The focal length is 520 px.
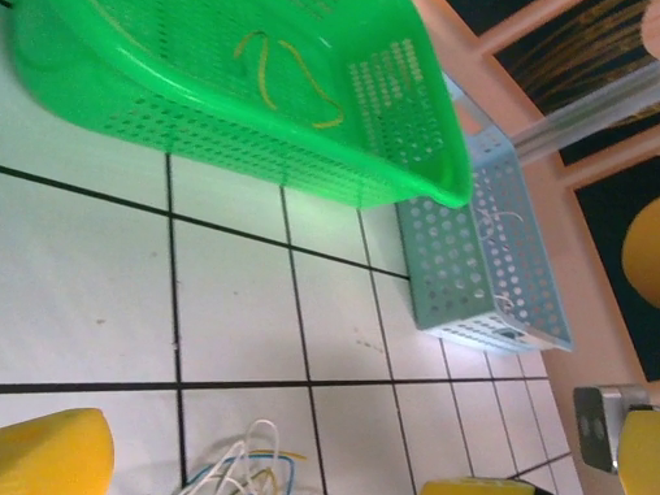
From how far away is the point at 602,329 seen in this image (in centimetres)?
73.5

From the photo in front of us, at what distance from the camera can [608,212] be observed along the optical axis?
76.3cm

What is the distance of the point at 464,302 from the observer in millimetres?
448

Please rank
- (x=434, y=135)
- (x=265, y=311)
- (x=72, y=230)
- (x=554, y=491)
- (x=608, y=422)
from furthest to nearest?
(x=554, y=491)
(x=434, y=135)
(x=265, y=311)
(x=72, y=230)
(x=608, y=422)

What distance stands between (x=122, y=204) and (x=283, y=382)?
0.472 feet

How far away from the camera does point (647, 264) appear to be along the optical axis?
2.346ft

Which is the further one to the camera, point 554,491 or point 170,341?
point 554,491

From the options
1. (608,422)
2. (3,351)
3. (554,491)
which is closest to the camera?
(3,351)

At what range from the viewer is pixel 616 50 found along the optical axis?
688mm

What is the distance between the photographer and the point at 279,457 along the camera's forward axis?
0.994ft

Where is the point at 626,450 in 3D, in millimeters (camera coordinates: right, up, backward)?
(54, -37, -90)

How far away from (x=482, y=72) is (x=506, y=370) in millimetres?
398

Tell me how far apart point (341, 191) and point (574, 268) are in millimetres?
532

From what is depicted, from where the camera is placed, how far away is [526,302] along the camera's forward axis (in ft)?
1.996

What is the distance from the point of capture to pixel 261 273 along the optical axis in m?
0.349

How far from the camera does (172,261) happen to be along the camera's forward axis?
297 millimetres

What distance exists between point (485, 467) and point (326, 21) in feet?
1.522

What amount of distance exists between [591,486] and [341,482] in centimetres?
52.8

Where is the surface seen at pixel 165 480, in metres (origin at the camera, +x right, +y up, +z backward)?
(-0.078, -0.111, -0.247)

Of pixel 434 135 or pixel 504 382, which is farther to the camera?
pixel 504 382

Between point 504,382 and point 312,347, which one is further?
point 504,382

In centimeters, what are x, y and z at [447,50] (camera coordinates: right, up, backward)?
(14.9, 25.0, -64.1)

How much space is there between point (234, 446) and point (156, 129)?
0.176m
